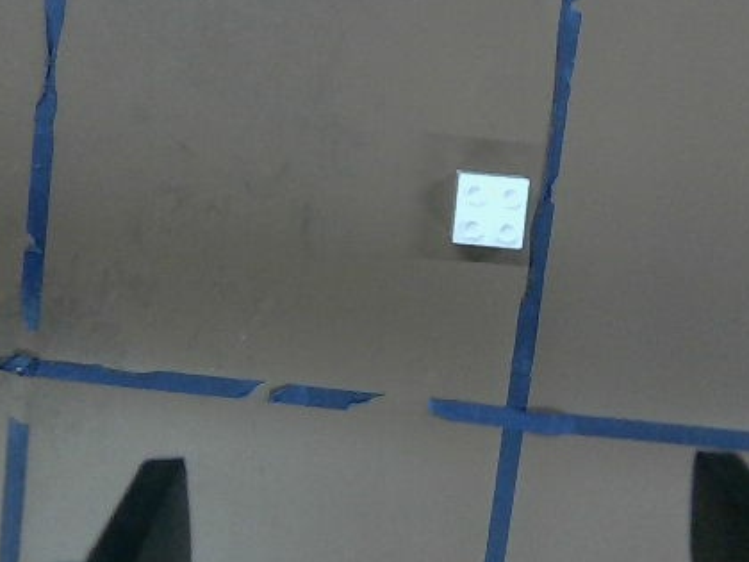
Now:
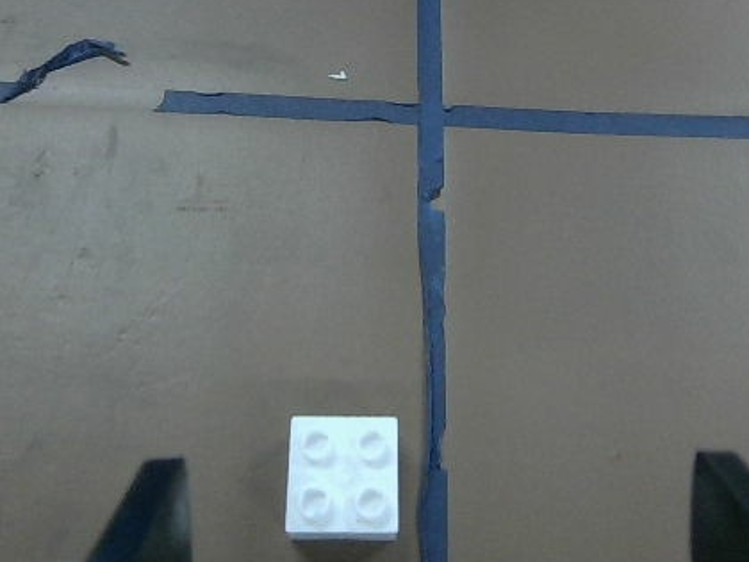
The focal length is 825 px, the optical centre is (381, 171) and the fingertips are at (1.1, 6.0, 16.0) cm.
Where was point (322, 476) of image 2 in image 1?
[477, 213]
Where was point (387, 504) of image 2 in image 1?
[517, 233]
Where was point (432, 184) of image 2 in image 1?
out of view
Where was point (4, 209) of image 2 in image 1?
out of view
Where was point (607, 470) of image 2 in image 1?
[661, 211]
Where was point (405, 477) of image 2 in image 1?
[528, 212]
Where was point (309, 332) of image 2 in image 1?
[470, 102]
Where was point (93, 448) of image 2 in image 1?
[323, 171]
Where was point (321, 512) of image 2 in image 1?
[475, 234]
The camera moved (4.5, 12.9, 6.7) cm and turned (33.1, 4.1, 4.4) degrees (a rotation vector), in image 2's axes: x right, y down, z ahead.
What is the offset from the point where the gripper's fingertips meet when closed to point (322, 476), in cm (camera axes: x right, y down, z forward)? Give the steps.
Same point in image 1: (477, 213)
Lens distortion: small
With the camera's turn undone = (477, 213) rotated by (-33.1, -4.1, -4.4) degrees = (456, 760)
Parallax in y = 760 - 476 = 284 px
Pixels from centre = 760 - 171 = 589 px
Depth = (focal length * move down - pixels from centre * move ahead) / parallax = (825 * 12.9 - 589 * 6.7) / 284 = (10642.5 - 3946.3) / 284 = 6696.2 / 284 = 23.6 cm
Right of the camera = (x - centre x) * depth / focal length = (322 - 381) * 23.6 / 825 = -1.7 cm
Down from the camera = (y - centre y) * depth / focal length = (476 - 171) * 23.6 / 825 = 8.7 cm
From the fingertips = (right, down, depth) - fingertips = (-1.7, 8.7, 23.6) - (1.1, 6.0, 16.0) = (-2.8, 2.7, 7.6) cm
Would the fingertips close on that exact spot? no
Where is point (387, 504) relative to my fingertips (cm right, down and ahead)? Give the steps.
Same point in image 1: (517, 233)
Lens distortion: small
With the camera's turn undone = (517, 233) rotated by (-33.1, -4.1, -4.4) degrees = (508, 785)
Parallax in y = 785 - 504 = 281 px
Pixels from centre = 785 - 171 = 614 px
Depth = (focal length * move down - pixels from centre * move ahead) / parallax = (825 * 12.9 - 614 * 6.7) / 281 = (10642.5 - 4113.8) / 281 = 6528.7 / 281 = 23.2 cm
Right of the camera = (x - centre x) * depth / focal length = (387 - 381) * 23.2 / 825 = 0.2 cm
Down from the camera = (y - centre y) * depth / focal length = (504 - 171) * 23.2 / 825 = 9.4 cm
From the fingertips = (right, down, depth) - fingertips = (0.2, 9.4, 23.2) - (1.1, 6.0, 16.0) = (-0.9, 3.4, 7.2) cm
Would the fingertips close on that exact spot? no
